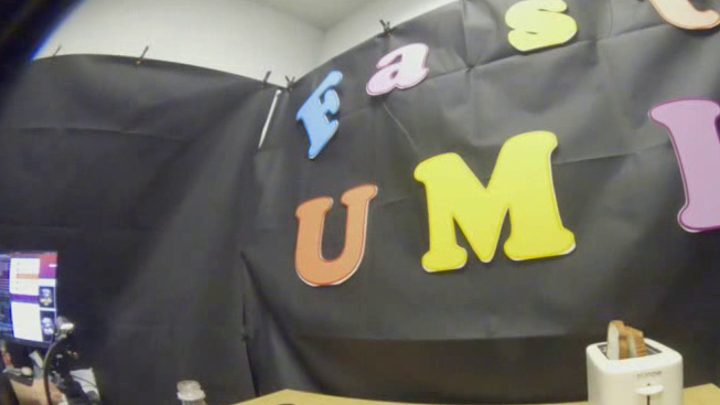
Of the spot at pixel column 240, row 113 and the spot at pixel column 227, row 323, the shallower in depth is the spot at pixel column 227, row 323.
The estimated depth of the spot at pixel column 387, row 209 from the camera is 35.2 inches.
A string stretched from the spot at pixel column 240, row 113 to the spot at pixel column 227, row 323 would measure 37.7 inches.
The spot at pixel column 566, row 129 is at a depth of 25.6 inches.
From where the picture was taken, the spot at pixel column 505, row 99 is about 31.2 inches away.
From where the picture was taken, the spot at pixel column 316, row 102 is about 53.0 inches away.
The spot at pixel column 505, row 99 and the spot at pixel column 387, row 209 are 16.7 inches apart.
The distance between the camera and the spot at pixel column 428, row 323 comes out to 27.9 inches.
